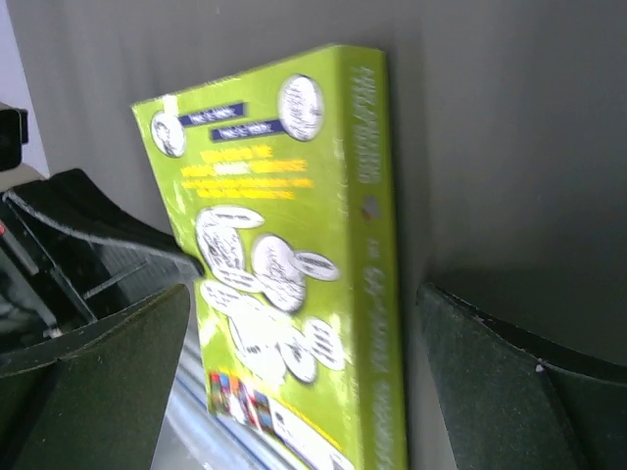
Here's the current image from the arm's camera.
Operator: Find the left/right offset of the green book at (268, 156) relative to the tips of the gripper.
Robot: Left: 14mm.
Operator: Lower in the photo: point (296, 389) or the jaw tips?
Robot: Point (296, 389).
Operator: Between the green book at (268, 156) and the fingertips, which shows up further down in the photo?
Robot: The fingertips.
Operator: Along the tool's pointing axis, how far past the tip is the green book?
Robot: 43mm.
